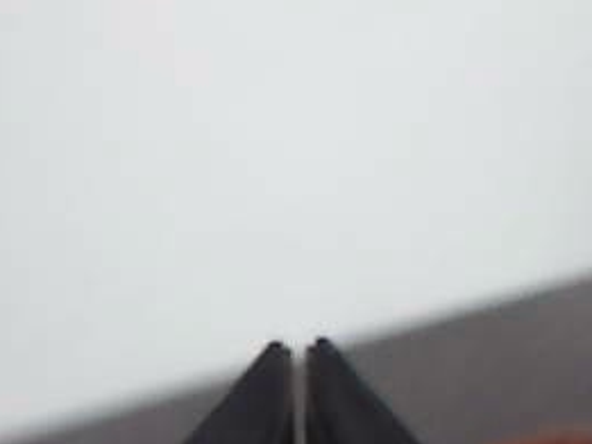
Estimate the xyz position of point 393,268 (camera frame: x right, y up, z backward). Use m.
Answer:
(0.077, -0.036, -0.821)

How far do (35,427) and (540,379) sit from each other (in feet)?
1.21

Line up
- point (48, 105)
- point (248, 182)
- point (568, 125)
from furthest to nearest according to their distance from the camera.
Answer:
point (568, 125) > point (248, 182) > point (48, 105)

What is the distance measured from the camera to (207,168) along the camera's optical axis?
758 millimetres

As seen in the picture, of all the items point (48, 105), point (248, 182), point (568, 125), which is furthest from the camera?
point (568, 125)

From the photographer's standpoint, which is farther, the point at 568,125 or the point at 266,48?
the point at 568,125

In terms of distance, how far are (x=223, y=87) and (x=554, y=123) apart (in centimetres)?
27.2

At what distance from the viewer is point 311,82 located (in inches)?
29.95

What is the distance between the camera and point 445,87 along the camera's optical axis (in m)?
0.79

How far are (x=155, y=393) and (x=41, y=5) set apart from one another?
0.991 ft

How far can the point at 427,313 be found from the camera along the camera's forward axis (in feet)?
2.75

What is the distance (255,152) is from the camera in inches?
30.07

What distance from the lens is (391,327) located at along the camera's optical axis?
0.83 metres

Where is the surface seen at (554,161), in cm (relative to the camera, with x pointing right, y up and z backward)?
(20.9, 4.9, -83.1)

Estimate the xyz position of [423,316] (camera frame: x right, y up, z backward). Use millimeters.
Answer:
(102, -75, -838)

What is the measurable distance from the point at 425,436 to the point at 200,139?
26.0 cm

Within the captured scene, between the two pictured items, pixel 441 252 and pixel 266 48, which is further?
pixel 441 252

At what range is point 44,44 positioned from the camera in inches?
27.81

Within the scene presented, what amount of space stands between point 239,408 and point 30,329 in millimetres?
682

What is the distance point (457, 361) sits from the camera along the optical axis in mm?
768

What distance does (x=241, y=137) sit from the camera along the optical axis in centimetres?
75.8

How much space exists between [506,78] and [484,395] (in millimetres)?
247

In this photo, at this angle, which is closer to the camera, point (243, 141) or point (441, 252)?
point (243, 141)
